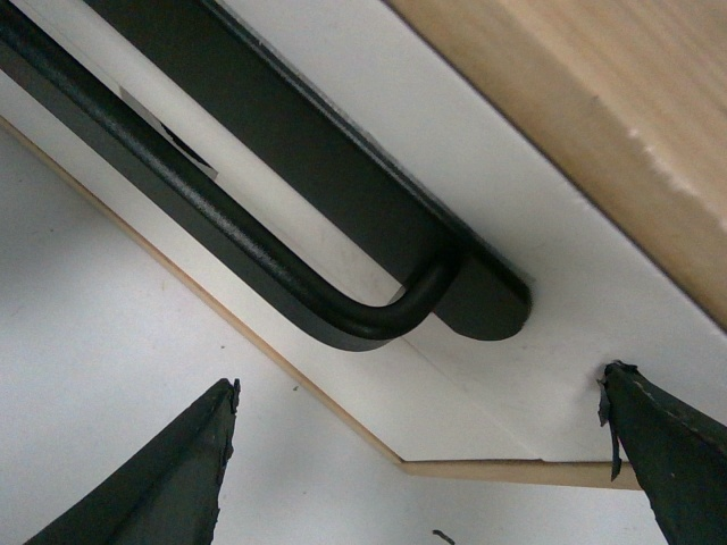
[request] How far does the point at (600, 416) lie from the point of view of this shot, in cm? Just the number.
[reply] 10.0
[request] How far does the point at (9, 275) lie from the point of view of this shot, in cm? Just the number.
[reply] 23.2
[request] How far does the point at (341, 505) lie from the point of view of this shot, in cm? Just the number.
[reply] 25.3
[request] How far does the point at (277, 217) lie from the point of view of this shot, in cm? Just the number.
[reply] 12.9
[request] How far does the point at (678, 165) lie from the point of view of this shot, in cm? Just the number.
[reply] 7.1
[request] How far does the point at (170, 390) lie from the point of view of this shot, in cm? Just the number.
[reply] 24.1
